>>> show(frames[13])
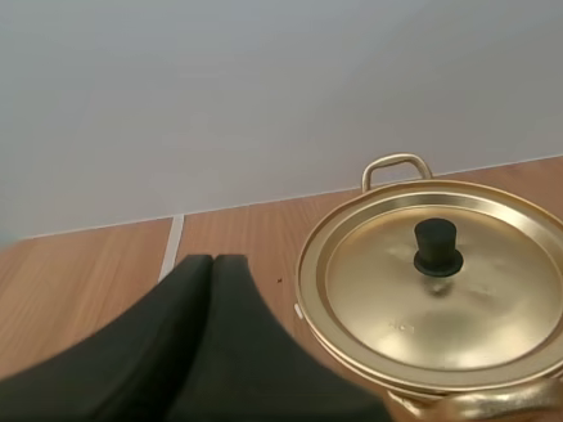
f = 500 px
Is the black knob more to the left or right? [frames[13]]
right
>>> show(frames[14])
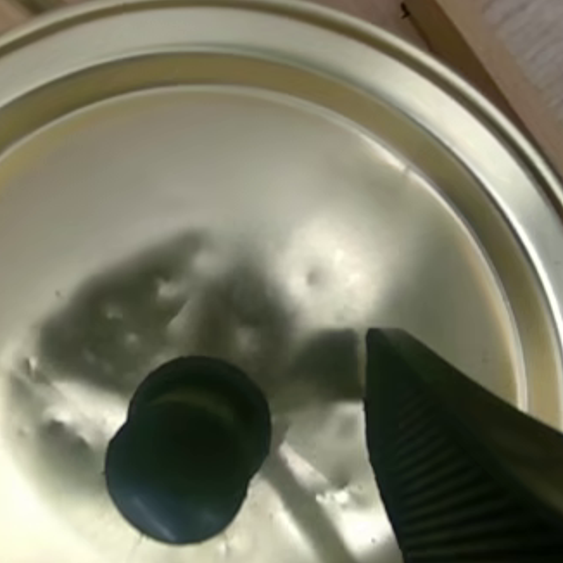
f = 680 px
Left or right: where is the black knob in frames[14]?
left
